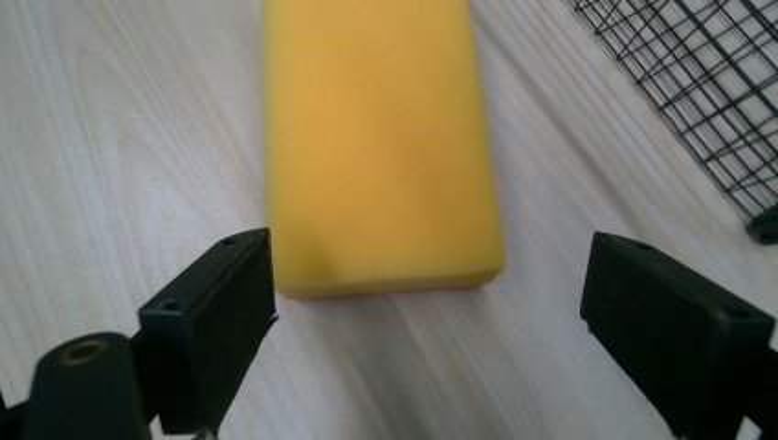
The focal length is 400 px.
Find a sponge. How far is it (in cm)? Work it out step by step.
Location: (382, 145)
Edges: (265, 151), (488, 134)
Apparent size = √((488 - 265)² + (151 - 134)²) = 224 px
Actual size ≈ 7.0 cm
Distance from the camera = focal length · actual size / apparent size = 400 · 7.0 / 224 = 12.5 cm
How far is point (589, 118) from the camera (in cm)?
15.5
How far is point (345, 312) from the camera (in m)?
0.14
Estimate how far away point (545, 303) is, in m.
0.14
